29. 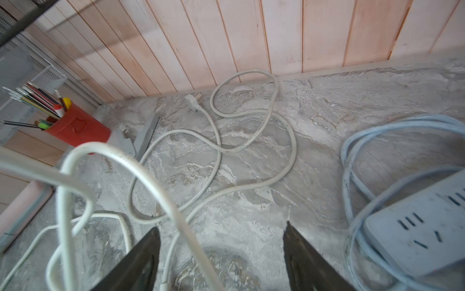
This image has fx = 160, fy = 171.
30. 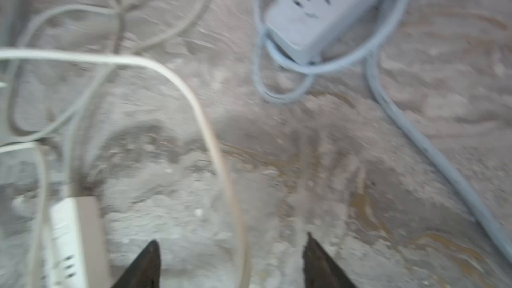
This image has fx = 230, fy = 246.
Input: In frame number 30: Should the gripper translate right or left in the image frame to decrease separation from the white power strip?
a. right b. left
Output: b.
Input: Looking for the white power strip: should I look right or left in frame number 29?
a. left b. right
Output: b.
